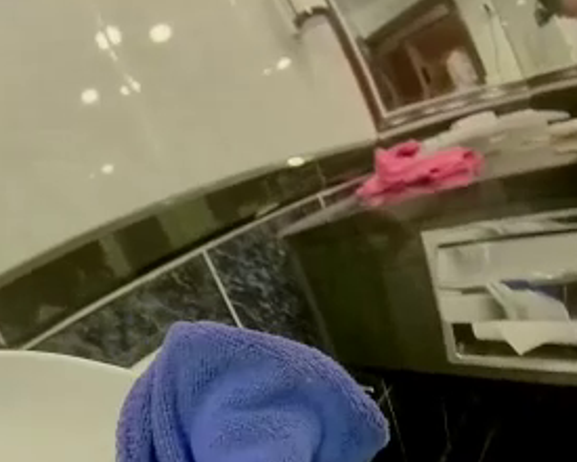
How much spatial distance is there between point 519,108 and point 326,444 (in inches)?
33.37

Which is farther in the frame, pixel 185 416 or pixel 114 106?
pixel 114 106

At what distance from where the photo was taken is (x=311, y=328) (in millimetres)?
458

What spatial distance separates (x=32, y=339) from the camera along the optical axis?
0.224 meters

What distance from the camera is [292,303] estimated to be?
17.45 inches

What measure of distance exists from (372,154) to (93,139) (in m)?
0.510

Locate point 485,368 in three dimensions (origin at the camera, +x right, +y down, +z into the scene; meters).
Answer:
(0.234, 0.143, 0.316)

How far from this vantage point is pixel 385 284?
378 mm

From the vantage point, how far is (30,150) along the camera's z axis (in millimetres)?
267

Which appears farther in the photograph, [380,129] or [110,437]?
[380,129]

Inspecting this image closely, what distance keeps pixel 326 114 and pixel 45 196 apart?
18.28 inches

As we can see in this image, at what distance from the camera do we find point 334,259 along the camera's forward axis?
1.362 feet

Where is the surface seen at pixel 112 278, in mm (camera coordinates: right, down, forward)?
(-175, 39, 289)

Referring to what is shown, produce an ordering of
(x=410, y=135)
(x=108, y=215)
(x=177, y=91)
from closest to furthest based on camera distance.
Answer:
(x=108, y=215)
(x=177, y=91)
(x=410, y=135)

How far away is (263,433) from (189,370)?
0.033 m

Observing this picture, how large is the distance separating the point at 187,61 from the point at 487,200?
38.6 centimetres

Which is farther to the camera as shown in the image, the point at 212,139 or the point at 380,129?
the point at 380,129

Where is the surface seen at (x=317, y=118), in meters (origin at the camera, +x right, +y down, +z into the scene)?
(0.050, -0.193, 0.569)

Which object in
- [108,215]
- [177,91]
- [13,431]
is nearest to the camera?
[13,431]

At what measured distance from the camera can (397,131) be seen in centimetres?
68.5

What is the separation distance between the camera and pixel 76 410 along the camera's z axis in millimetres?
81

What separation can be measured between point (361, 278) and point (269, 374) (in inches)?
12.52

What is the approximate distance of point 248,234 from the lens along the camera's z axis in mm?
417
